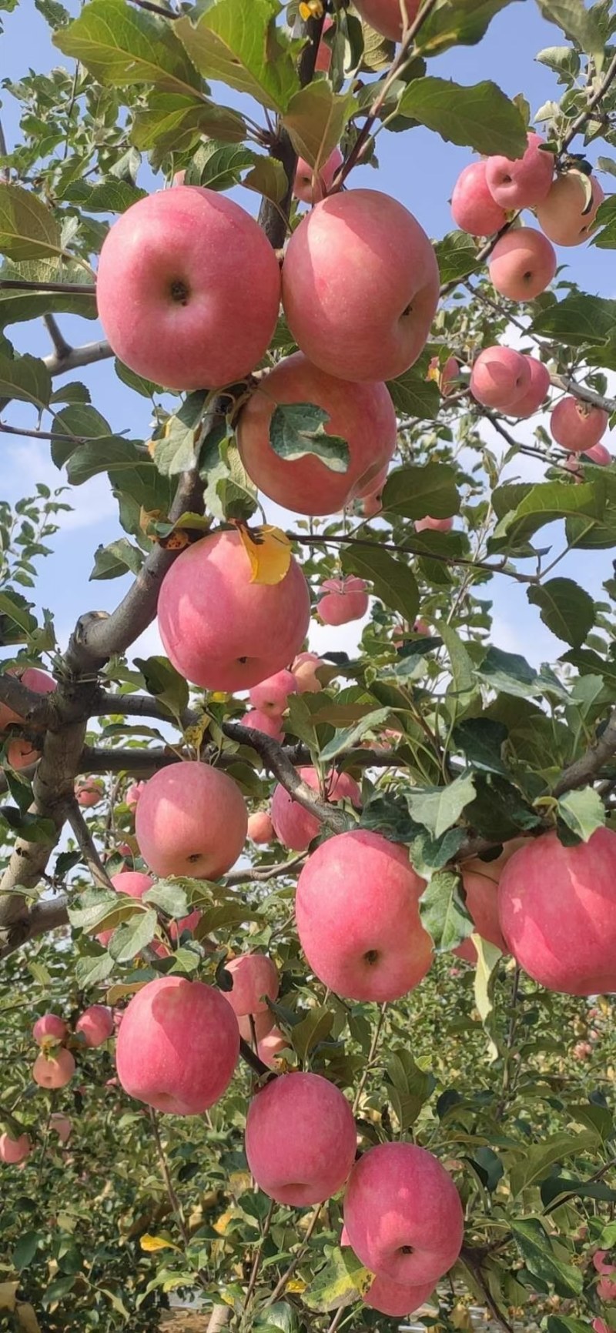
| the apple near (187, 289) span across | 8.7 cm |
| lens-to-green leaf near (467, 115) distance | 54.5 cm |
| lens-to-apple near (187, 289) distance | 55.0 cm |
